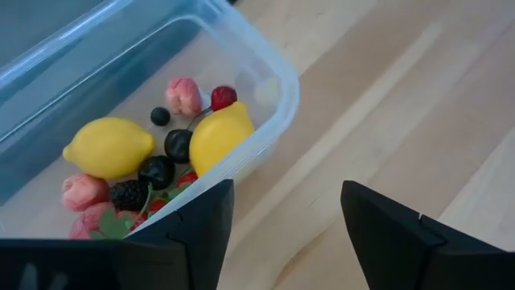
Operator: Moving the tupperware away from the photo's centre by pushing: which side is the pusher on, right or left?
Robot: right
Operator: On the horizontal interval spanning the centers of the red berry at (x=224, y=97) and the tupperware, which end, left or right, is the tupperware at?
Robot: left
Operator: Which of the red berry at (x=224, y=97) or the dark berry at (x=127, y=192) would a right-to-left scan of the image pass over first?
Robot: the red berry
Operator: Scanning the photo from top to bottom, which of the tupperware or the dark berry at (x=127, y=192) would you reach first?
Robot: the tupperware
